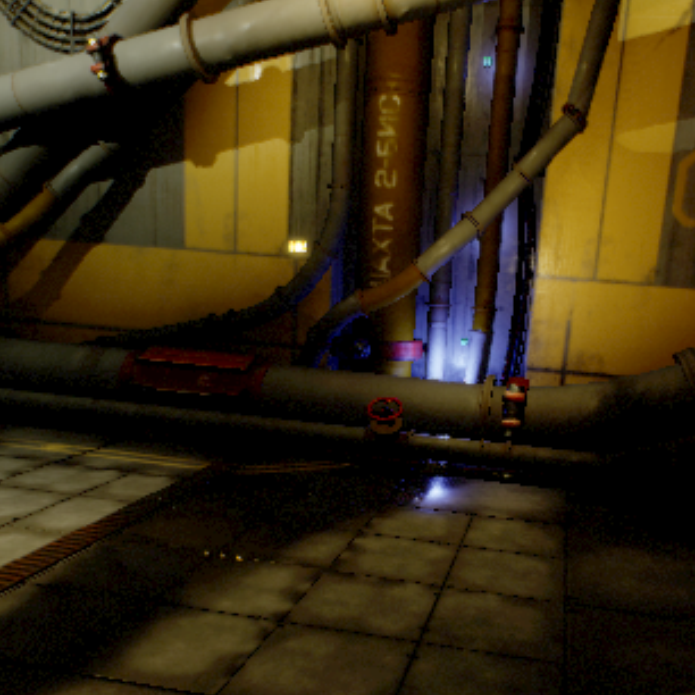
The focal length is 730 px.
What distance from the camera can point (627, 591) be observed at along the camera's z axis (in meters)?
4.23

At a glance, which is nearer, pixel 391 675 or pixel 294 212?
pixel 391 675

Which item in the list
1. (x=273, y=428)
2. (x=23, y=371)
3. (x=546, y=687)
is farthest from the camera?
(x=23, y=371)

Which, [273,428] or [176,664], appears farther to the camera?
[273,428]

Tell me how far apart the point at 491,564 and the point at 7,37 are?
8.86 metres

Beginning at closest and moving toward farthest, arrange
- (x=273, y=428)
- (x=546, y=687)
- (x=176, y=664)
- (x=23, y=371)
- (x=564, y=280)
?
(x=546, y=687) < (x=176, y=664) < (x=273, y=428) < (x=564, y=280) < (x=23, y=371)

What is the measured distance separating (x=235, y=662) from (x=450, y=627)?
114 cm

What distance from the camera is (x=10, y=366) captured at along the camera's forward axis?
890cm

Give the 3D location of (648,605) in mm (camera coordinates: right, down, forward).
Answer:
(1829, 1564, 4038)

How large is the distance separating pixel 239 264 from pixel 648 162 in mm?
4885

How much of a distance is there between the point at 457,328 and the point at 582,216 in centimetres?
199

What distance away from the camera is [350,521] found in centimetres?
544

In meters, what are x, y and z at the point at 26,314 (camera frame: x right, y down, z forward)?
(-4.09, -0.32, 10.29)

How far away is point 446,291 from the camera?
8707 mm

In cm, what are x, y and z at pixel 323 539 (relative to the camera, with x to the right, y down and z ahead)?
(-15, 136, 502)

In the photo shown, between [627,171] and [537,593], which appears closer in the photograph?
[537,593]

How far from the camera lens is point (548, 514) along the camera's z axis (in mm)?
5768

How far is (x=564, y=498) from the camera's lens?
20.5ft

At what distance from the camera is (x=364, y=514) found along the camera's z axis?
5.61 m

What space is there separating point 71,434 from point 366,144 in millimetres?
4469

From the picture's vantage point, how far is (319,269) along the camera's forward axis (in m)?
8.80

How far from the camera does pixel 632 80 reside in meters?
7.90

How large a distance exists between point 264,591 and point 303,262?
5.53 metres
